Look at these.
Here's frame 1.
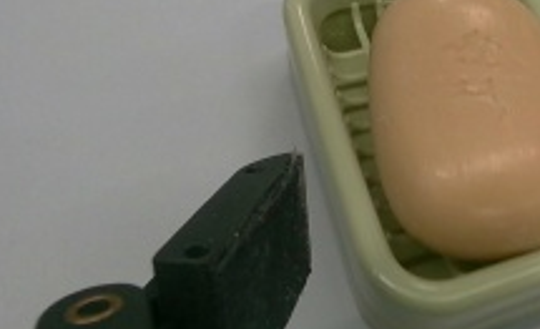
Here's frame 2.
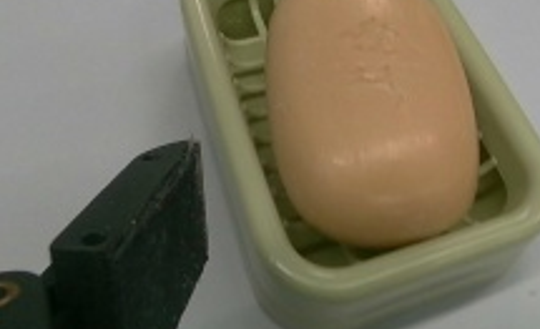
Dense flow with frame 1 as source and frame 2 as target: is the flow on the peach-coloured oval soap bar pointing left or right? left
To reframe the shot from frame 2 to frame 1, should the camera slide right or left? left
